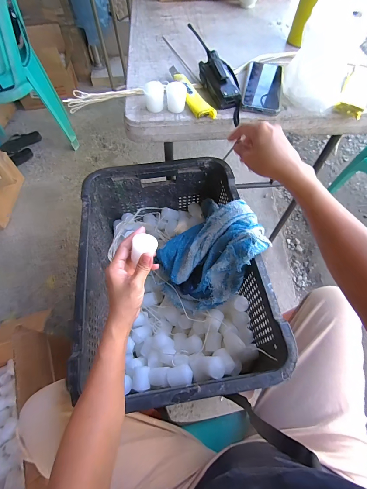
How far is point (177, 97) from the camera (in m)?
0.460
